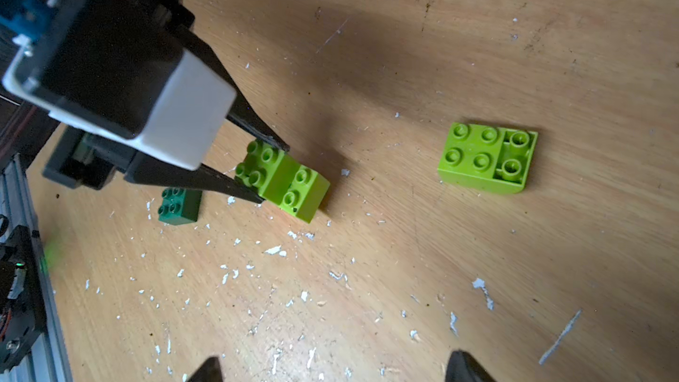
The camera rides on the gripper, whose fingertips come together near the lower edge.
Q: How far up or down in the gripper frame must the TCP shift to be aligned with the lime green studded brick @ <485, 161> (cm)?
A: Up by 2.0 cm.
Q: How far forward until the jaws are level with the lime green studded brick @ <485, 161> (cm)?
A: 10.9 cm.
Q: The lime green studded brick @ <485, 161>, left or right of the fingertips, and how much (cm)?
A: Right by 8.8 cm.
